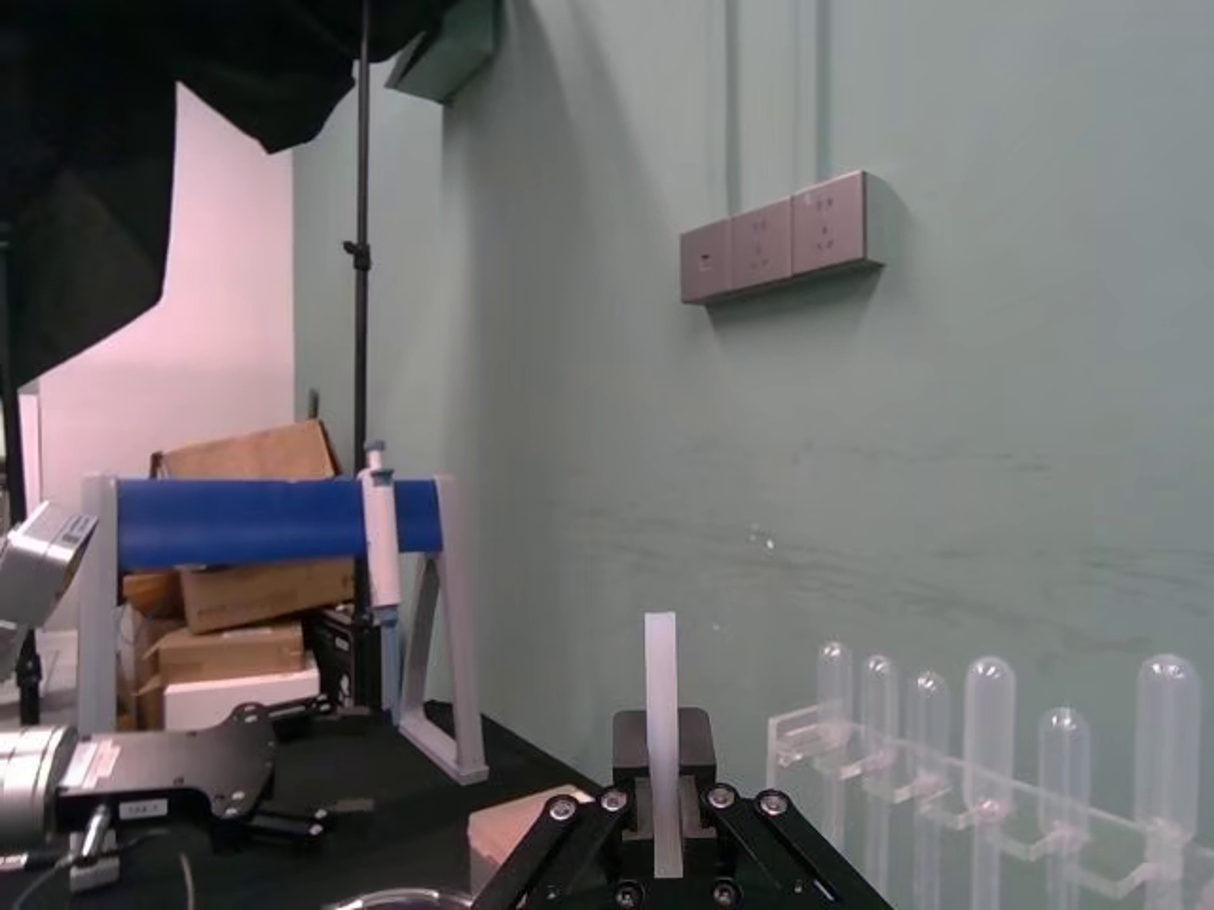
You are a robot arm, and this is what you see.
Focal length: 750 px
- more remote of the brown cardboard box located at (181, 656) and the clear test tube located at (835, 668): The brown cardboard box.
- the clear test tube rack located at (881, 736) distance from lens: 28.2cm.
